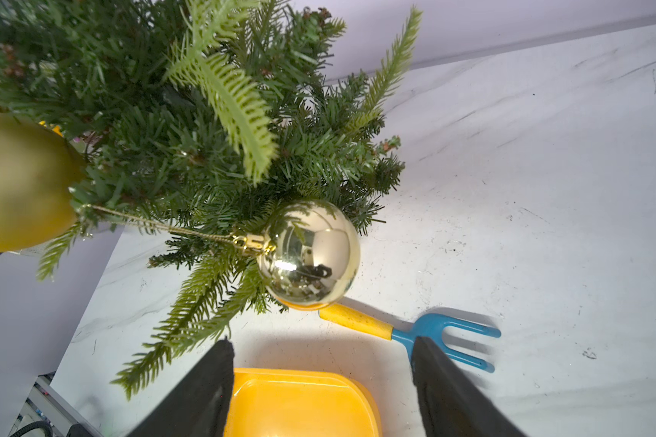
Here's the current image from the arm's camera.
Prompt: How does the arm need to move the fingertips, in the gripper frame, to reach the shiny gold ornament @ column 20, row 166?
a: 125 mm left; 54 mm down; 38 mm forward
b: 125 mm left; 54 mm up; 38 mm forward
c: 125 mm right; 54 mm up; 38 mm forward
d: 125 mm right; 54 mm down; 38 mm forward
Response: b

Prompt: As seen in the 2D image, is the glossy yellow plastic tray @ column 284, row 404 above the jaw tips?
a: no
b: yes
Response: a

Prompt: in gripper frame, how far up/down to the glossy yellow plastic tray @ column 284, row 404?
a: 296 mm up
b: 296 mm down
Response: b

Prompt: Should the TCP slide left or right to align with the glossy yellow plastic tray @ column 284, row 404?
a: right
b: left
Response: b

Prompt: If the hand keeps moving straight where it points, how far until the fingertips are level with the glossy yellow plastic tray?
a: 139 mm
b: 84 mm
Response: a

